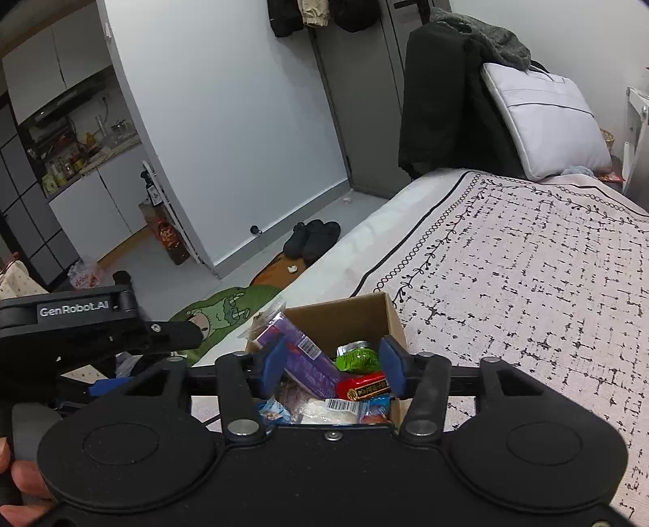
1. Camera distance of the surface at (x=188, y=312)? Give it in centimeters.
120.7 centimeters
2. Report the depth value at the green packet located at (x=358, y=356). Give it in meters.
0.305 meters
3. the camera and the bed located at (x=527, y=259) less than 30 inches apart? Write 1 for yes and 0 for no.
1
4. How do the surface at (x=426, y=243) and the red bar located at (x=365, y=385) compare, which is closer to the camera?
the red bar located at (x=365, y=385)
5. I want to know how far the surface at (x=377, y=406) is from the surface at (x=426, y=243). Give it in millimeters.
279 millimeters
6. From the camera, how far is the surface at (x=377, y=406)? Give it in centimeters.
26.8 centimeters
